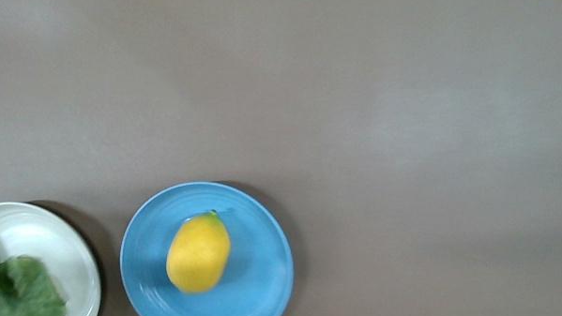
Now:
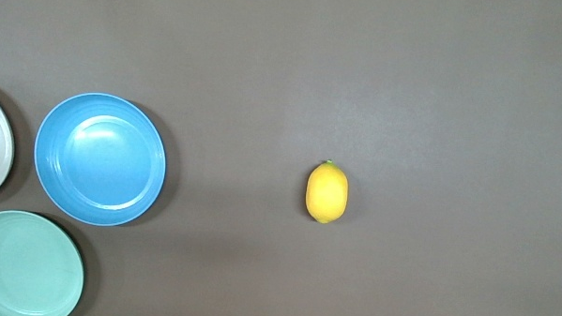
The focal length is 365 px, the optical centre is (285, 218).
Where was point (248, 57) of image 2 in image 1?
[375, 90]
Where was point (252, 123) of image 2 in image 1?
[395, 177]
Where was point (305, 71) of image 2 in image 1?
[459, 91]
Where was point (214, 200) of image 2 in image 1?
[358, 289]
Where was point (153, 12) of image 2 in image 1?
[236, 59]
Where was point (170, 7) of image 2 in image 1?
[257, 48]
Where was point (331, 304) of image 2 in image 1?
out of view
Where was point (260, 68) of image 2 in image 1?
[394, 101]
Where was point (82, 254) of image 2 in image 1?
out of view
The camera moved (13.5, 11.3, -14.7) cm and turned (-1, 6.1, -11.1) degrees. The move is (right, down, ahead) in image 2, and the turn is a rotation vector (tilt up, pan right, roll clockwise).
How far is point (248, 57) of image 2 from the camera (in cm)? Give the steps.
Same point in image 1: (375, 90)
Lens distortion: small
Corrected for the turn = (375, 90) rotated by (1, -6.1, 11.1) degrees = (358, 102)
Shift in x = 358 - 248 = 110 px
Pixels from centre = 358 - 285 = 73 px
Depth = (focal length × move right - pixels from centre × move ahead) / shift = (365 × 13.5 - 73 × (-14.7)) / 110 = (4927.5 - (-1073.1)) / 110 = 6000.6 / 110 = 54.6 cm
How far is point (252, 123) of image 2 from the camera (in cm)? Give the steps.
Same point in image 1: (395, 177)
Lens distortion: small
Corrected for the turn = (395, 177) rotated by (1, -6.1, 11.1) degrees = (360, 189)
Shift in x = 360 - 252 = 108 px
Pixels from centre = 360 - 285 = 75 px
Depth = (focal length × move right - pixels from centre × move ahead) / shift = (365 × 13.5 - 75 × (-14.7)) / 108 = (4927.5 - (-1102.5)) / 108 = 6030 / 108 = 55.8 cm
